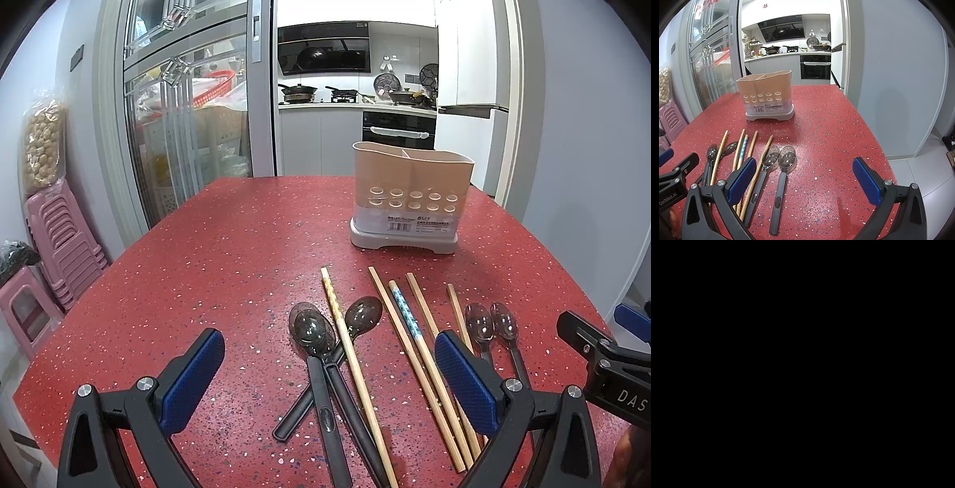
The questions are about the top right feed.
In this image, which is closer: the holder at (767,96) or pixel (847,78)? Answer in a sentence.
Answer: Between the holder at (767,96) and pixel (847,78), the lens is nearest to the holder at (767,96).
In this image, which is closer: pixel (724,97) or pixel (831,64)? Answer in a sentence.
Answer: Between pixel (724,97) and pixel (831,64), the lens is nearest to pixel (724,97).
In this image, which is closer: pixel (785,122) or pixel (794,37)? Answer in a sentence.
Answer: Between pixel (785,122) and pixel (794,37), the lens is nearest to pixel (785,122).
